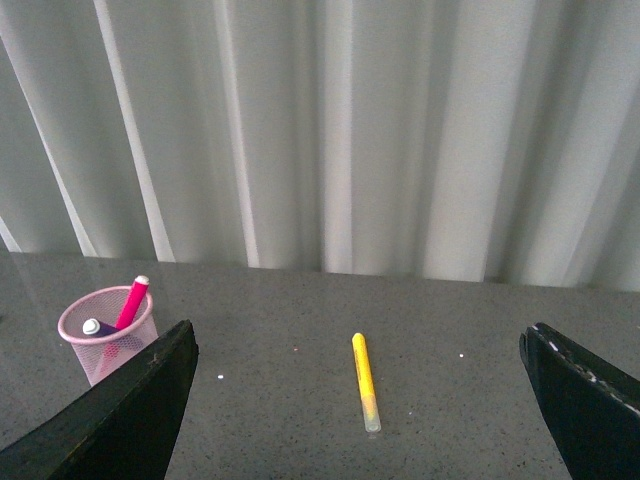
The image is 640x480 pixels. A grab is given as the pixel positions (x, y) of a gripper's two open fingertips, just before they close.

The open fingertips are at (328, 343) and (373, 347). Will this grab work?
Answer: No

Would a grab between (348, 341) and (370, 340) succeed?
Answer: No

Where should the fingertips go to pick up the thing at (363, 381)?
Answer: [[347, 379], [379, 377]]

